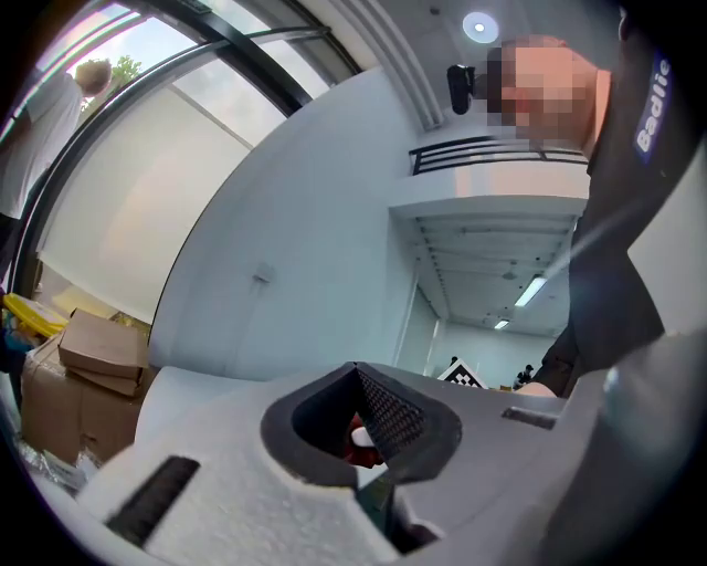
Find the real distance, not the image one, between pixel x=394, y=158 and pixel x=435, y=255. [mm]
Straight line: 1489 mm.
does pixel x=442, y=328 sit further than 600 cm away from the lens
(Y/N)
N
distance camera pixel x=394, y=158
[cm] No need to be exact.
160 cm, roughly.
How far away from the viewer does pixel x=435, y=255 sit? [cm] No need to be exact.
Its depth is about 239 cm.
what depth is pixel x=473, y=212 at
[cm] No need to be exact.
Looks like 122 cm.
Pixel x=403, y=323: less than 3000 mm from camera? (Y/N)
Y
